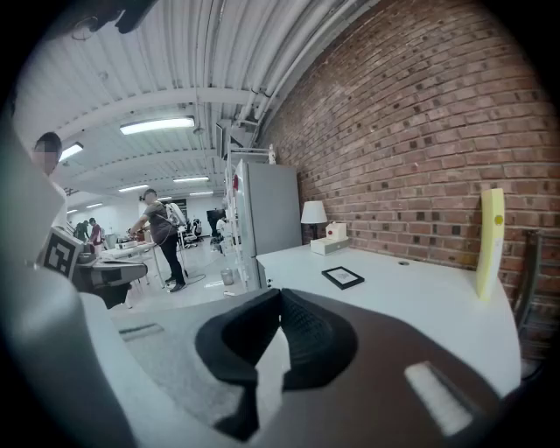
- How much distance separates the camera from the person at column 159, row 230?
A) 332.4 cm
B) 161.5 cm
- B)
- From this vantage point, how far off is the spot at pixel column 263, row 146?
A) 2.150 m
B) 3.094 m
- A)
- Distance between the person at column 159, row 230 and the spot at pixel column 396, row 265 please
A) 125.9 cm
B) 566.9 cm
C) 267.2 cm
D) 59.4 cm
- C)
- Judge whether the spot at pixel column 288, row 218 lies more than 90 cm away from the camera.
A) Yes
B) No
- A)
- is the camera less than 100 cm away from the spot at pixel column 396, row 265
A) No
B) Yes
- B)
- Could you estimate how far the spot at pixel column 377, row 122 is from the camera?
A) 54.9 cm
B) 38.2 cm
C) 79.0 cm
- A)
